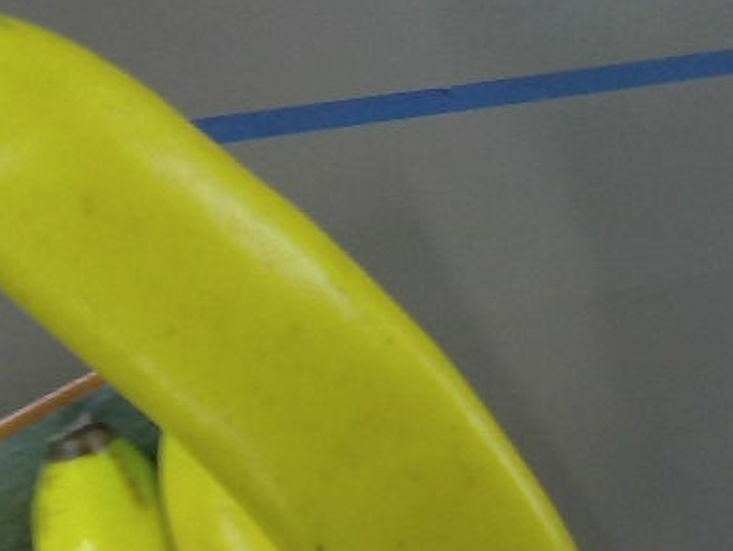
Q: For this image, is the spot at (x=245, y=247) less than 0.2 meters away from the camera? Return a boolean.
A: true
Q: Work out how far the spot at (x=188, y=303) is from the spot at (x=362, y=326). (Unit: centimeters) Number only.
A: 2.4
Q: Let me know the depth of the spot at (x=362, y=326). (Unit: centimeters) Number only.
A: 12.3
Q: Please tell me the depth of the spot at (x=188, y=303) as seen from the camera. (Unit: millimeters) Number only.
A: 121
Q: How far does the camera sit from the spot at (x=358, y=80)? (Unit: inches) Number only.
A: 13.0
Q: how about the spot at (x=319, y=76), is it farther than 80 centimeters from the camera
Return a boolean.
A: false
